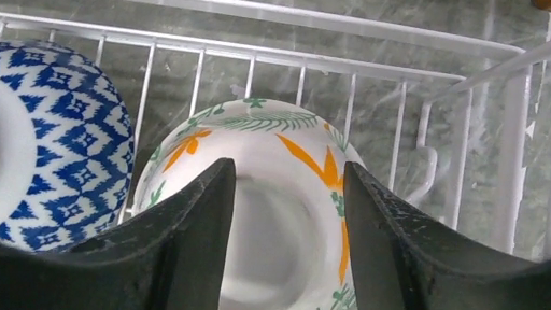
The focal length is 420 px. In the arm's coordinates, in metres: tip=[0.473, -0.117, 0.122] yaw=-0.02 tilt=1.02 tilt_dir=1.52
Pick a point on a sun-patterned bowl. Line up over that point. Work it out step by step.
Sun-patterned bowl: at (287, 287)
Going straight down, the gripper lands at: (295, 174)
Gap right in the picture ≈ -0.002 m
Gap up in the picture ≈ -0.042 m
Picture right, in the arm's axes = (cos(yaw), sin(yaw)) = (cos(-0.02), sin(-0.02)) = (1.000, -0.020)
Picture up, in the arm's axes = (-sin(yaw), cos(yaw)) = (0.020, 1.000)
Move = gap right · picture right + gap up · picture up = -0.002 · (1.000, -0.020) + (-0.042) · (0.020, 1.000) = (-0.003, -0.042) m
Target = tip + move = (0.473, -0.117) + (-0.003, -0.042) = (0.470, -0.159) m
Length of the move = √((-0.003)² + (-0.042)²) = 0.042 m
Lined up before the move (within 0.02 m)? 0.042 ≥ 0.02, so no
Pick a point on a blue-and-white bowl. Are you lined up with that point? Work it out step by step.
Blue-and-white bowl: at (41, 134)
Going straight down, the gripper lands at: (295, 174)
Gap right in the picture ≈ -0.098 m
Gap up in the picture ≈ 0.015 m
Picture right, in the arm's axes = (cos(yaw), sin(yaw)) = (cos(-0.02), sin(-0.02)) = (1.000, -0.020)
Picture up, in the arm's axes = (-sin(yaw), cos(yaw)) = (0.020, 1.000)
Move = gap right · picture right + gap up · picture up = -0.098 · (1.000, -0.020) + 0.015 · (0.020, 1.000) = (-0.098, 0.017) m
Target = tip + move = (0.473, -0.117) + (-0.098, 0.017) = (0.375, -0.100) m
Length of the move = √((-0.098)² + 0.017²) = 0.099 m
Lined up (within 0.02 m)? 0.099 ≥ 0.02, so no
